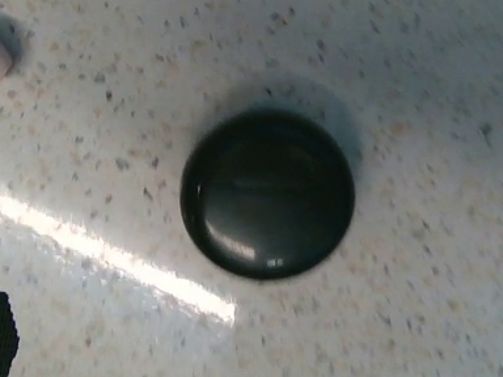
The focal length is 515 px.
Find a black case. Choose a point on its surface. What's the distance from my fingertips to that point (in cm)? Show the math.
Where the fingertips would meet: pixel (261, 314), depth: about 9.3 cm
Black case: pixel (266, 194), depth: about 13.7 cm
Forward = object depth - fingertip depth = 13.7 - 9.3 = 4.4 cm
Right of the fingertips: about 0.2 cm
Down from the fingertips: about -1.6 cm
Distance = sqrt(forward^2 + right^2 + down^2) = sqrt(4.4^2 + 0.2^2 + (-1.6)^2) = 4.7 cm
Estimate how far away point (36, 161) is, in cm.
15.5
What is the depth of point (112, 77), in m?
0.151
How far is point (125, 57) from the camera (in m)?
0.150
